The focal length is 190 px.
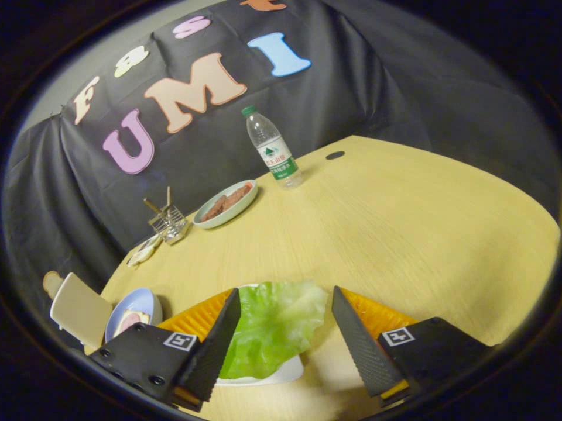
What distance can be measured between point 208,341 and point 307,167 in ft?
1.815

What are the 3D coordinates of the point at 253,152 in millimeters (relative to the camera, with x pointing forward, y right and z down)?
(789, -121, -285)

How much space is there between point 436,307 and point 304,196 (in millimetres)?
335

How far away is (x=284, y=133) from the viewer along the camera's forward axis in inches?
29.39

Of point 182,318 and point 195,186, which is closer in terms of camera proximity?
point 182,318

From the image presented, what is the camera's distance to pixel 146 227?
88.1 centimetres

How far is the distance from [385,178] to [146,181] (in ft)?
3.261

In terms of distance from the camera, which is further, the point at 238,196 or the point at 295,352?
the point at 238,196

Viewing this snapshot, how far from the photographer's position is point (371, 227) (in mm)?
231

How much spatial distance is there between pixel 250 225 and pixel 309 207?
133mm

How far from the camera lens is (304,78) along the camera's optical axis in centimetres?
61.6

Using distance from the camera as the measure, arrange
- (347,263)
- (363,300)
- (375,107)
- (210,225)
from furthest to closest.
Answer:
(375,107) > (210,225) > (347,263) > (363,300)

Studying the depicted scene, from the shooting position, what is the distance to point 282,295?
0.563 feet

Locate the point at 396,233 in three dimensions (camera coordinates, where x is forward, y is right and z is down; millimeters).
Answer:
(199, 138, 31)

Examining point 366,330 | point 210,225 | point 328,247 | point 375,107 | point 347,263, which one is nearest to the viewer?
point 366,330

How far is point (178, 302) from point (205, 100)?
32.82 inches

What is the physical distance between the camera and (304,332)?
13.2cm

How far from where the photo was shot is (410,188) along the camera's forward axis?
25.6 centimetres

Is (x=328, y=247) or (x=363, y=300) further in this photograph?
(x=328, y=247)

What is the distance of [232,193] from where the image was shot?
0.579 meters

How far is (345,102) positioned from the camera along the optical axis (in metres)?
0.632

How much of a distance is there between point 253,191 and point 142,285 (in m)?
0.435

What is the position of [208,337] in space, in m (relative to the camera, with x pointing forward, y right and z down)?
(0.074, -0.039, 0.075)
